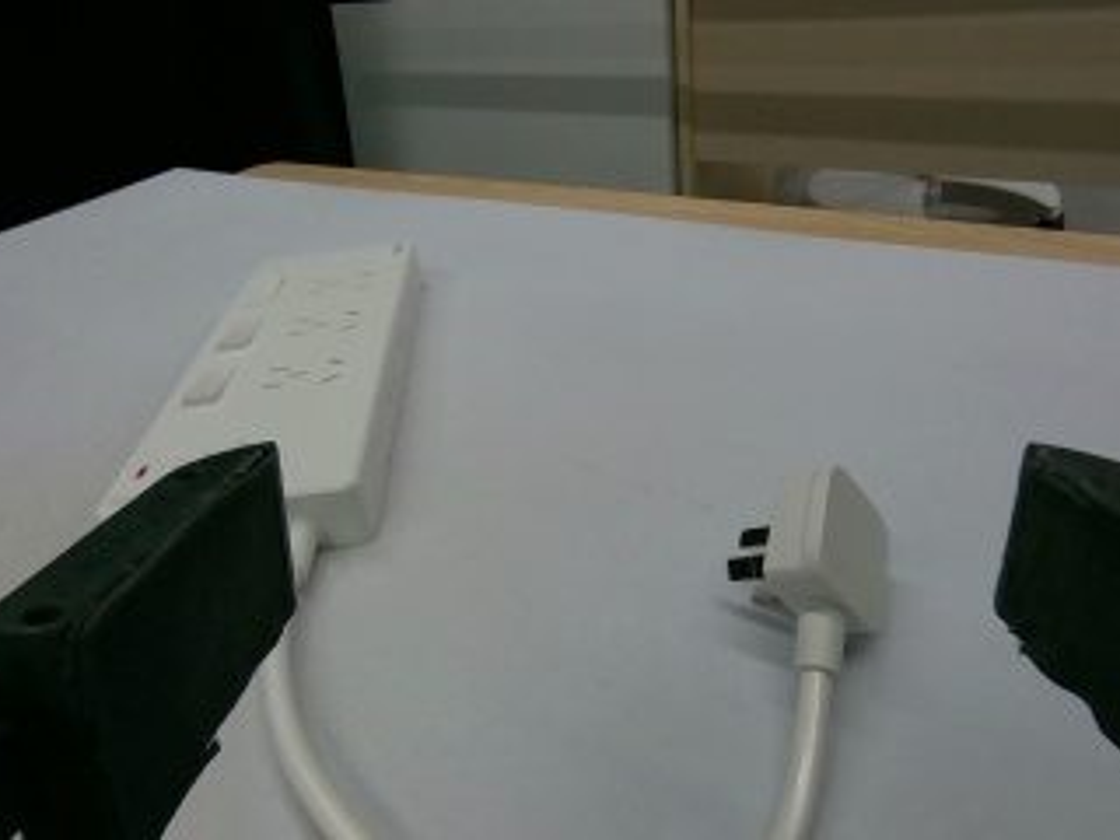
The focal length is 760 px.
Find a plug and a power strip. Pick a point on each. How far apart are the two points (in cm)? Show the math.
Plug: at (817, 565), depth: about 18.3 cm
Power strip: at (292, 379), depth: about 29.9 cm
Difference in the image plane: about 17.7 cm
Depth difference = 29.9 - 18.3 = 11.6 cm
Distance = sqrt(difference in the image plane^2 + depth difference^2) = sqrt(17.7^2 + 11.6^2) = 21.2 cm
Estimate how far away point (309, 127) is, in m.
1.613
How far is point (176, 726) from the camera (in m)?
0.069
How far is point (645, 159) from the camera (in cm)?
160.6
